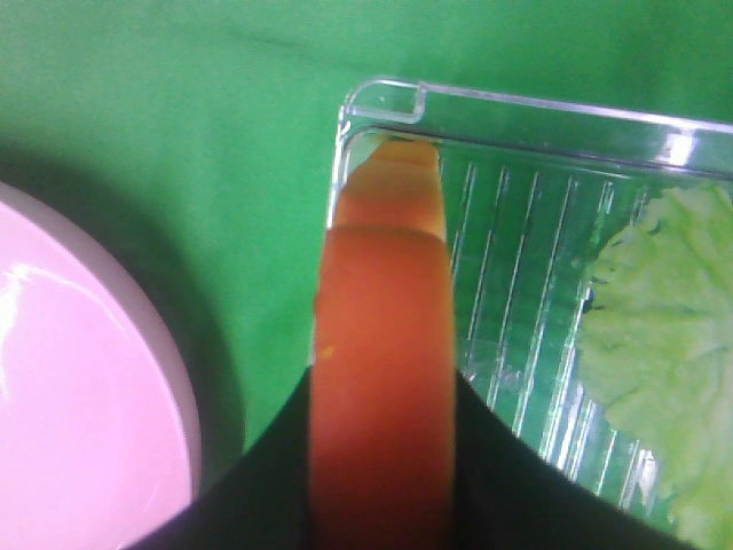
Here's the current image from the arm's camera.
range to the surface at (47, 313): 0.223 metres.
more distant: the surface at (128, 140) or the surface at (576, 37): The surface at (128, 140).
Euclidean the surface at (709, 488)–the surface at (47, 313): 0.235 metres.
